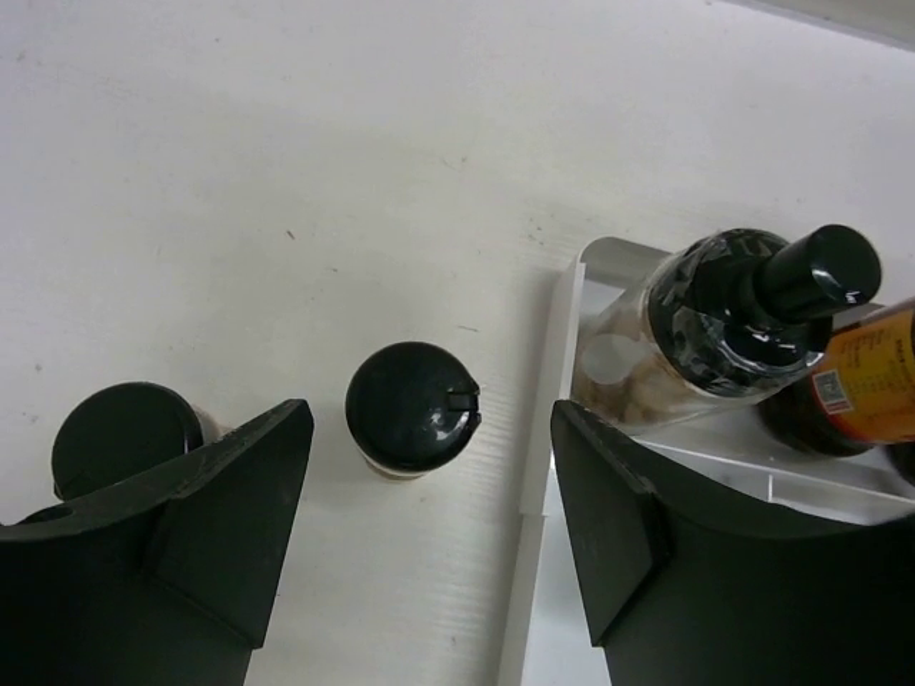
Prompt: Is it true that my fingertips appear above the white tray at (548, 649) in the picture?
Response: yes

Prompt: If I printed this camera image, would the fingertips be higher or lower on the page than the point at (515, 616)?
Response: higher

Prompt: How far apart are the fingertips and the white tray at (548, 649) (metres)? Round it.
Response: 0.16

